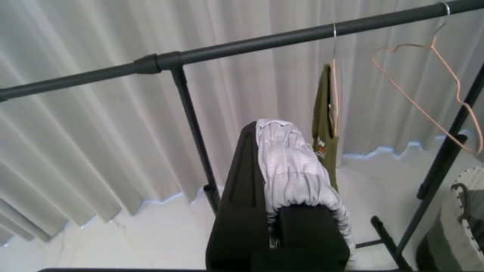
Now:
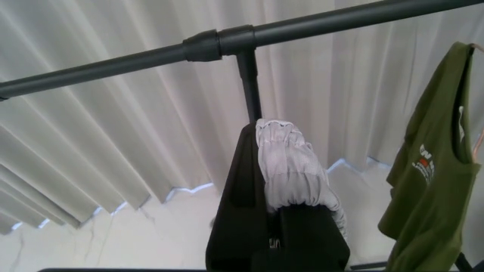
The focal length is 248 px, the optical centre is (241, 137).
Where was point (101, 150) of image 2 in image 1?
[74, 162]
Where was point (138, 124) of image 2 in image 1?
[109, 136]
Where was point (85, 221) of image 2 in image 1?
[54, 234]
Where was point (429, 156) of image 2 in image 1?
[324, 143]
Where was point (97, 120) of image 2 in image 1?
[71, 133]
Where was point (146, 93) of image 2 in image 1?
[117, 108]
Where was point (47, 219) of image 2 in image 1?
[15, 235]
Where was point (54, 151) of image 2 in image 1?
[27, 163]
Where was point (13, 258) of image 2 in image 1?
out of view
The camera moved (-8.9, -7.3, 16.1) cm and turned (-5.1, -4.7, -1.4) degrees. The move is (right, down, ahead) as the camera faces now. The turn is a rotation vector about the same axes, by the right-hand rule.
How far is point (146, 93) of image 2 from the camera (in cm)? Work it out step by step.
Same point in image 1: (117, 108)
Lens distortion: small
Without the rotation = (117, 108) rotated by (5.1, 4.7, 1.4) degrees = (141, 84)
Shift in y = 84 − 93 = -9 px, too small to triangulate
Estimated depth ≈ 104.4 cm
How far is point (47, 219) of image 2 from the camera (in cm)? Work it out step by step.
Same point in image 1: (15, 235)
Lens distortion: too large to triangulate
Estimated depth ≈ 155.0 cm
